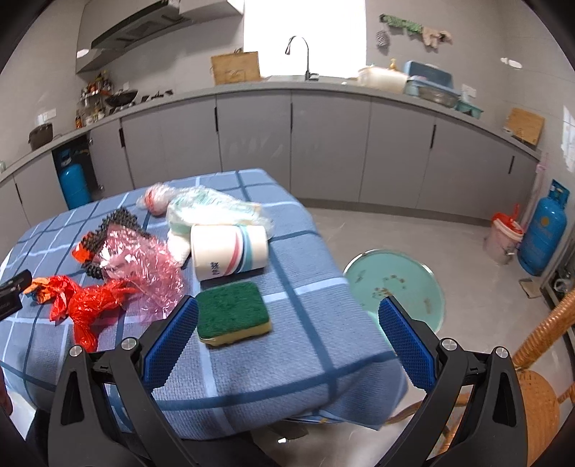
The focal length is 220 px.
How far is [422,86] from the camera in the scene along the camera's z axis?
899 millimetres

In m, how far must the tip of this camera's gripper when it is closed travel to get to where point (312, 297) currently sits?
0.112

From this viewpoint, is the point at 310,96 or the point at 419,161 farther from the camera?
the point at 419,161

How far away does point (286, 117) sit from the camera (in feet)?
3.479

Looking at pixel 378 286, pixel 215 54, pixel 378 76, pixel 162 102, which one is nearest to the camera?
pixel 378 286

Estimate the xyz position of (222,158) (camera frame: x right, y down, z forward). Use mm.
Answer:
(-392, -465, 1236)

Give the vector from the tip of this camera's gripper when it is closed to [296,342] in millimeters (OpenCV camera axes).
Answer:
(7, 63, 63)

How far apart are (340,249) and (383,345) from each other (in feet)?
2.956

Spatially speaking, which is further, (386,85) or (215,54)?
(215,54)

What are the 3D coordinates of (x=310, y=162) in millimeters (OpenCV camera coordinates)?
(128, -417, 1202)

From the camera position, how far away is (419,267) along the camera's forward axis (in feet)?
1.319

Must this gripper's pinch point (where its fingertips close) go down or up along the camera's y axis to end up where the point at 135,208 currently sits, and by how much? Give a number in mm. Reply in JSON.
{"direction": "up", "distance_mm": 97}

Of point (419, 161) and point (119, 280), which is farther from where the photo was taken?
point (419, 161)

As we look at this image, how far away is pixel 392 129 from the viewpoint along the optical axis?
1.017 m

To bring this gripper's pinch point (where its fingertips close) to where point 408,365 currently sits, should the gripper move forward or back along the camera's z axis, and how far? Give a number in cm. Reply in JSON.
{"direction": "back", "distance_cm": 5.9}

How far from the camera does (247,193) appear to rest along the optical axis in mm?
452

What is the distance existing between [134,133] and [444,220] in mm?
2255

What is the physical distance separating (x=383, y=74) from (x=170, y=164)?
1.406 meters

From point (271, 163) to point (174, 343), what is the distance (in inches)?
48.96

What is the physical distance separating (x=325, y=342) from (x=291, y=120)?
1133mm

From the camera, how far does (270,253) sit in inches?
11.78

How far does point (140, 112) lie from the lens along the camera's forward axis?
1.058m

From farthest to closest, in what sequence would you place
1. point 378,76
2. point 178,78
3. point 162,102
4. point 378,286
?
point 178,78 > point 162,102 > point 378,76 > point 378,286

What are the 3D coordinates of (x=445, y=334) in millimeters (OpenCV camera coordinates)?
(628, 391, 653)

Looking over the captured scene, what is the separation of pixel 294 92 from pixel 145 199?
0.960m

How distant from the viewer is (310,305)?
22.7cm

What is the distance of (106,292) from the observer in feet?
0.605
